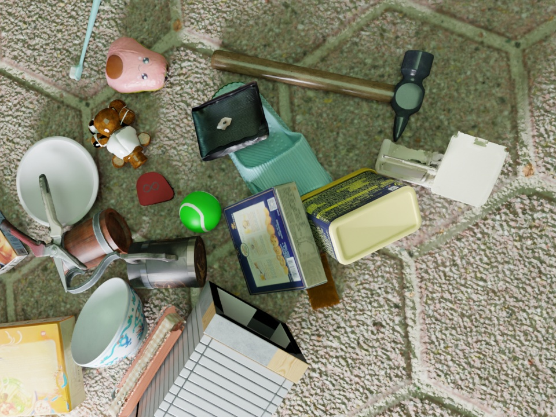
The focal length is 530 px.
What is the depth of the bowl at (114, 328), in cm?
84.0
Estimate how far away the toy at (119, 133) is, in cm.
85.9
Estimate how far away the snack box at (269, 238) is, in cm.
76.9
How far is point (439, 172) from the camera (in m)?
0.655
